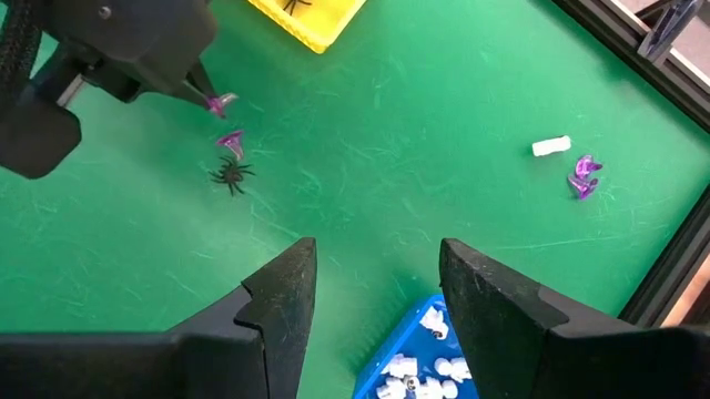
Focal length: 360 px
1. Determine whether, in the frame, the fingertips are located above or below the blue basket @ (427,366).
Above
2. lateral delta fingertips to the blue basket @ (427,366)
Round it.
Right 5 cm
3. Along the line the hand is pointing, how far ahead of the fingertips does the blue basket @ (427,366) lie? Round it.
Around 14 cm
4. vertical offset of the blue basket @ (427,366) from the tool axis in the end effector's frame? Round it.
Down 18 cm
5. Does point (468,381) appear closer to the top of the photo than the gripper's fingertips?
No
